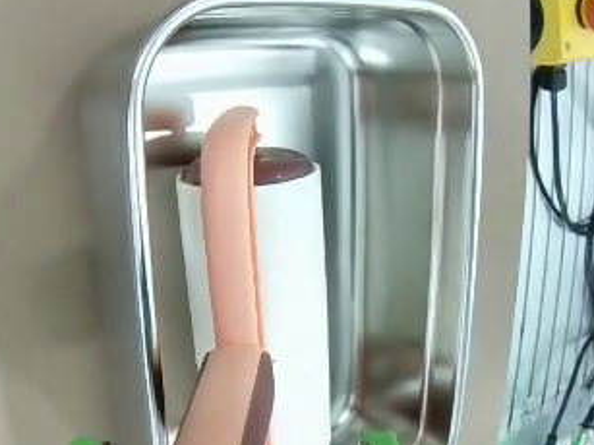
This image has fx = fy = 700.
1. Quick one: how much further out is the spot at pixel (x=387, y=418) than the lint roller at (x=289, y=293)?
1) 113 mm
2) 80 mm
2
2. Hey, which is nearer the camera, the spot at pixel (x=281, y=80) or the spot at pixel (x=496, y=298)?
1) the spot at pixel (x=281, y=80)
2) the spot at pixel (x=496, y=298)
1
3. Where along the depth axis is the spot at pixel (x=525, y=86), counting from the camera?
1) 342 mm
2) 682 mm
1
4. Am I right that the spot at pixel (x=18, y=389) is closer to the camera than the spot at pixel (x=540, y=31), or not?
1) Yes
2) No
1
